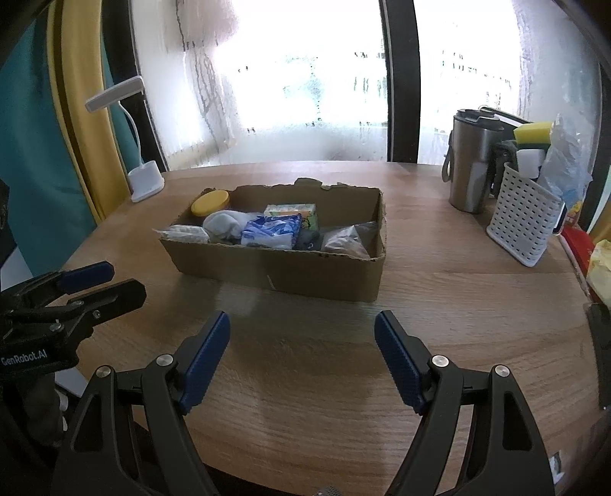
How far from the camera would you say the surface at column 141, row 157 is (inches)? Approximately 23.5 in.
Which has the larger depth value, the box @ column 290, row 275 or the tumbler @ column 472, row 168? Looks like the tumbler.
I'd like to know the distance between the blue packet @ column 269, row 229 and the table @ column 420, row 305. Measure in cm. My estimate is 17.8 cm.
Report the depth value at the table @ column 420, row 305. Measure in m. 0.220 m from the camera.
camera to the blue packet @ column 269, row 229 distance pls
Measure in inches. 9.5 in.
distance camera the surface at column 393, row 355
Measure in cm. It's about 8.8 cm away.
